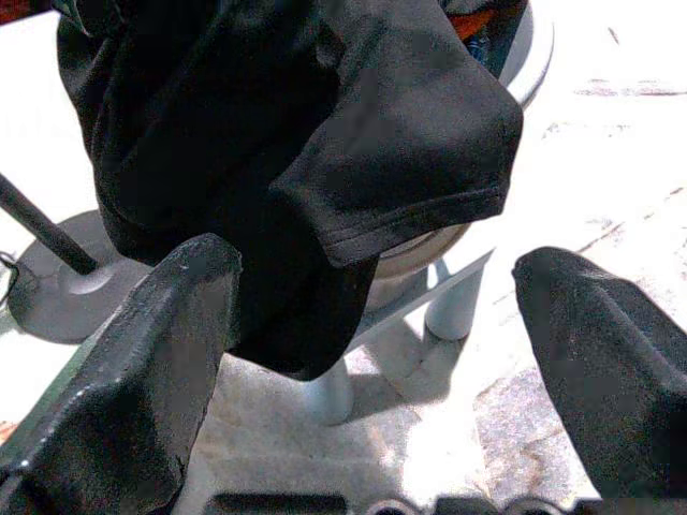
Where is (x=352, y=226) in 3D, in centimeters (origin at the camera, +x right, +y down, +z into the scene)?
(0.4, -1.4, 20.9)

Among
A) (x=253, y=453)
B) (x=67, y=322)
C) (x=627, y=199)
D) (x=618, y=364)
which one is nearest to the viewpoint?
(x=618, y=364)

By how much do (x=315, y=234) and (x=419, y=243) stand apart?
0.12 m

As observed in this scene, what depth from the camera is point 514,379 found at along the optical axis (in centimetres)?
69.1

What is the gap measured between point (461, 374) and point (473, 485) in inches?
6.27

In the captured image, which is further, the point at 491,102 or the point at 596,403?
the point at 491,102

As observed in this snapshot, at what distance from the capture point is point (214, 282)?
0.276 feet

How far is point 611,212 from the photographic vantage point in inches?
33.48

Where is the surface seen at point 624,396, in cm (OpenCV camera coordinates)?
(4.3, 2.2, 6.5)

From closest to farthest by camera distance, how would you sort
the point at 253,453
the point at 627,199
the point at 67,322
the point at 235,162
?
the point at 235,162
the point at 253,453
the point at 67,322
the point at 627,199

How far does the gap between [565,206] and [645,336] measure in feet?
2.94

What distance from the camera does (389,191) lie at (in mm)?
213

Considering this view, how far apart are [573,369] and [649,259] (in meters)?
0.89

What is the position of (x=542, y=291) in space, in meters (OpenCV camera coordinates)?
(0.042, 0.008, 0.091)

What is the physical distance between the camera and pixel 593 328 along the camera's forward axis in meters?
0.07

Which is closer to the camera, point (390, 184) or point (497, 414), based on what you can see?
point (390, 184)

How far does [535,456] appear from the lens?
2.075 ft

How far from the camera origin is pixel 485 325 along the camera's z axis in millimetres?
738

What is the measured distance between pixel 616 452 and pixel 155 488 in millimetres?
73

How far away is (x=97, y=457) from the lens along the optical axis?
55mm

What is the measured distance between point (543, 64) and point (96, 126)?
0.25 meters

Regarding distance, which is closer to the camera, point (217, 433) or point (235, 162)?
point (235, 162)

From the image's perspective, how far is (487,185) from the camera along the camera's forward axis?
22.8cm
